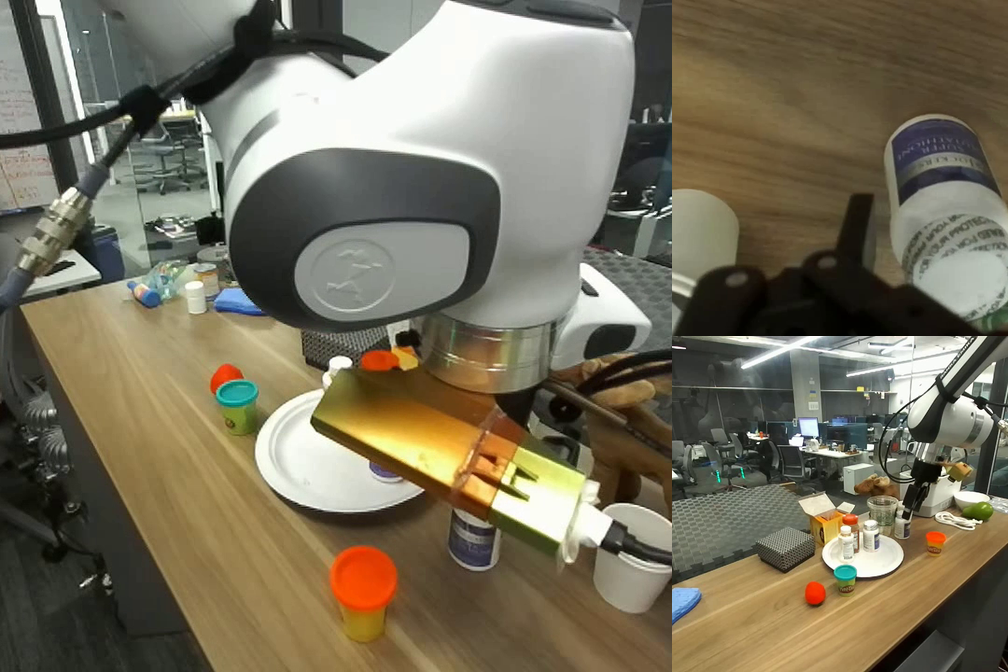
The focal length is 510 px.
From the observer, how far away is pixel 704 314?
0.10 m

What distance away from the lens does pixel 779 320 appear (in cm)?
11.5

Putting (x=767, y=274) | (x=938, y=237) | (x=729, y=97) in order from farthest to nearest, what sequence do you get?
(x=767, y=274), (x=729, y=97), (x=938, y=237)

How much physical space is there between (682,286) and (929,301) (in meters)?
0.13

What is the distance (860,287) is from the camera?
10.6 centimetres

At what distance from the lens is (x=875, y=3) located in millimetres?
201

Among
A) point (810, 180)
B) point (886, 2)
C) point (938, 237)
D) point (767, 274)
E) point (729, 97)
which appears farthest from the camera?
point (767, 274)

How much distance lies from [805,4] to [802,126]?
5.5 cm

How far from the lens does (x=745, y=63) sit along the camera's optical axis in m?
0.22

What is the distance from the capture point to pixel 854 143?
0.24 meters

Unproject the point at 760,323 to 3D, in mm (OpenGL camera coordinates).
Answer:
(-16, -32, -109)

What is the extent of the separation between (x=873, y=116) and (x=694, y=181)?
0.09 metres

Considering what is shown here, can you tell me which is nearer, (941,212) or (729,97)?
(941,212)

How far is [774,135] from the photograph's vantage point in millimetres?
236

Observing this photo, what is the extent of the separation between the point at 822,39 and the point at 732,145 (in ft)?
0.22

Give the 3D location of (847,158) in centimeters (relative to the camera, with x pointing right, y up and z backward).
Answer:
(0.4, 0.5, -24.2)

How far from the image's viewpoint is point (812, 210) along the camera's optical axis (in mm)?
259

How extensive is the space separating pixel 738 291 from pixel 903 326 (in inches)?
1.48

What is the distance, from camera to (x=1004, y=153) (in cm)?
23.8

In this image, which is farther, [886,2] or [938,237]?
[886,2]

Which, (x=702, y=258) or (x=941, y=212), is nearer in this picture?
(x=941, y=212)

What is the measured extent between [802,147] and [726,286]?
0.438ft

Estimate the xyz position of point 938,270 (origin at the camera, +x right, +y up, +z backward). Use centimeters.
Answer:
(3.2, -3.4, -16.6)
